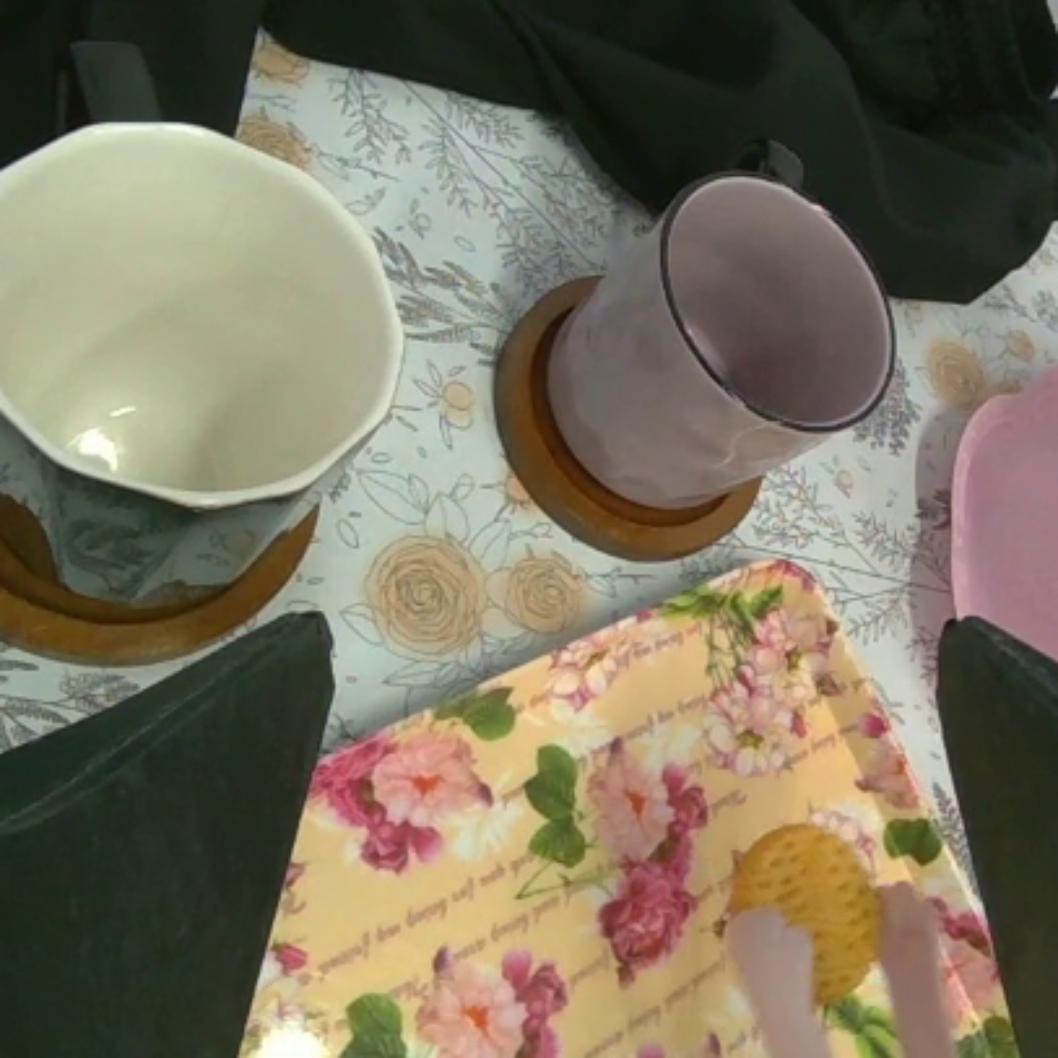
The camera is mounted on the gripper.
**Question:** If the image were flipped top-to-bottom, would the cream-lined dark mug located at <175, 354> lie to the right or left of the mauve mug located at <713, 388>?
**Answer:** Left.

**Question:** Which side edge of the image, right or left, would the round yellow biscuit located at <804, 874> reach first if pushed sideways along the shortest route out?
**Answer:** Right.

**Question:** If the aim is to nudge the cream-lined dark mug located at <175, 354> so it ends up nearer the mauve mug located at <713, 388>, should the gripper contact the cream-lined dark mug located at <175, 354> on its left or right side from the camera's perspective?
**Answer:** Left.

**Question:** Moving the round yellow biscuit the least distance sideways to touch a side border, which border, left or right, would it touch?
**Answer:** Right.

